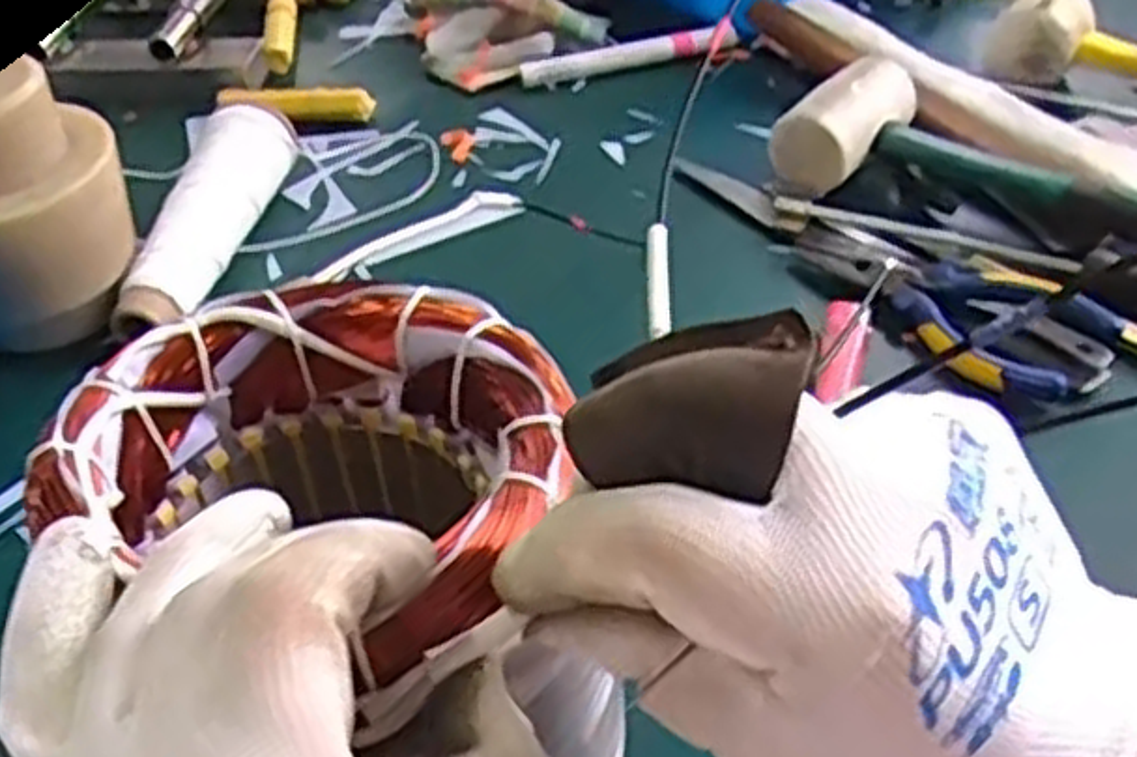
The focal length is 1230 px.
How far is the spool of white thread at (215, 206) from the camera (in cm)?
65.6
